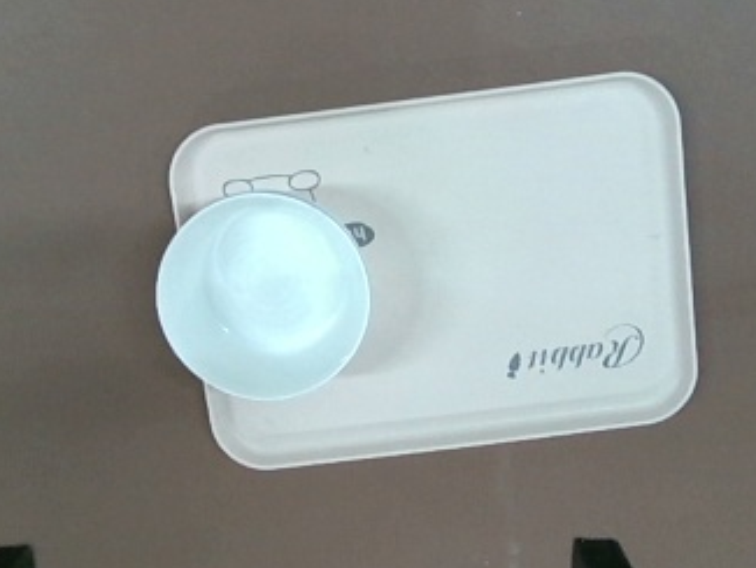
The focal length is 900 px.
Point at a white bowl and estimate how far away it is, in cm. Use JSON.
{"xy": [261, 278], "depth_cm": 53.9}
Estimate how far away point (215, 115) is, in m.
0.539
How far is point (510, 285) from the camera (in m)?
0.555
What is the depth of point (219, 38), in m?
0.531
